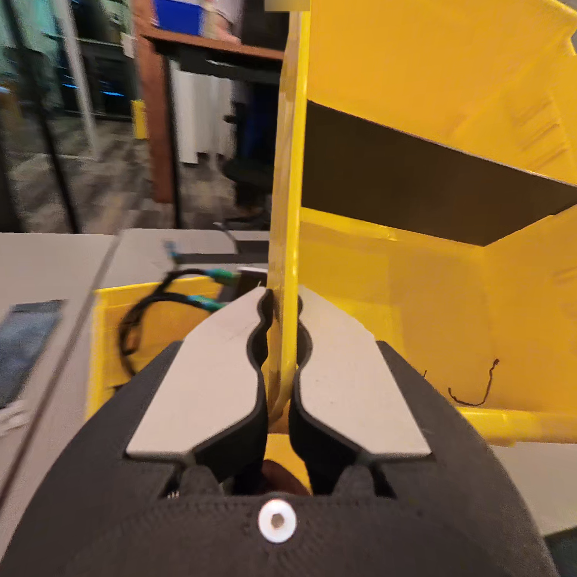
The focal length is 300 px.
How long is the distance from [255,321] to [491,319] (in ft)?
0.695

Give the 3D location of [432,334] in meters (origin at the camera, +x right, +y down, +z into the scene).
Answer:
(0.103, 0.034, 0.216)

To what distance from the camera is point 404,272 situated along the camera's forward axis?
226 millimetres

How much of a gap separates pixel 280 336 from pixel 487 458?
2.53 inches

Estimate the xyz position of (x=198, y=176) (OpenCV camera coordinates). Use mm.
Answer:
(-1070, -1306, 3683)

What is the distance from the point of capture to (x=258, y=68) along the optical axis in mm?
1656

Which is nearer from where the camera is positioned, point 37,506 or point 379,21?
point 37,506

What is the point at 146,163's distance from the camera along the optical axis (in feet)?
12.613

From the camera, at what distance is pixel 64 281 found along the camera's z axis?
22.08 inches

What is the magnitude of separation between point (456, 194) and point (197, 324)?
1.238 ft

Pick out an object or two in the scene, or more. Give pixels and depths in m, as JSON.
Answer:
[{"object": "black divider", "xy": [425, 183], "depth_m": 0.193}, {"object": "yellow plastic bin", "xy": [425, 82], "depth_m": 0.260}]

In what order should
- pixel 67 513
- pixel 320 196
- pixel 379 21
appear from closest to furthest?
1. pixel 67 513
2. pixel 320 196
3. pixel 379 21

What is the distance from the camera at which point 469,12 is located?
0.226 metres

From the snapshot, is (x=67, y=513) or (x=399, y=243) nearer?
(x=67, y=513)

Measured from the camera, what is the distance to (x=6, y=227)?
832 millimetres

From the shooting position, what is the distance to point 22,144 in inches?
142.14

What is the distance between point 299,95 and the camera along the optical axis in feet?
0.437

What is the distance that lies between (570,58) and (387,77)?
11.9 centimetres
